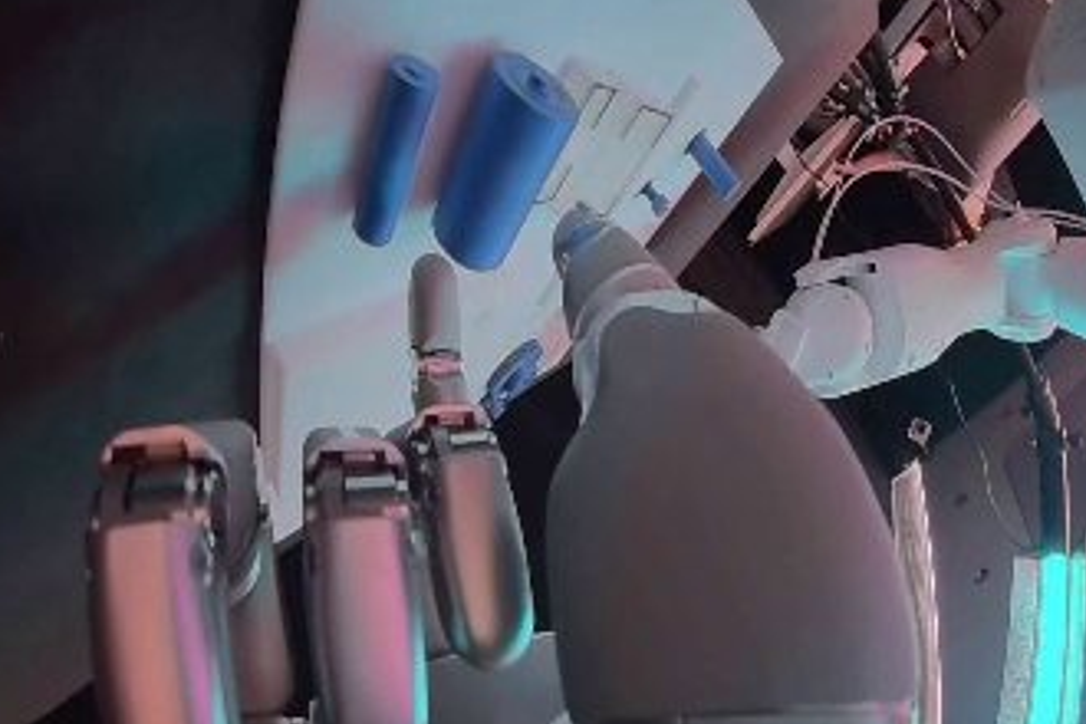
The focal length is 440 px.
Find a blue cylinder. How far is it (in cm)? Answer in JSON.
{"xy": [521, 120], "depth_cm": 12.3}
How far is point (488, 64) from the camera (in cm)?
13.1
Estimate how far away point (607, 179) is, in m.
0.21
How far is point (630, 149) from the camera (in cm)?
20.4
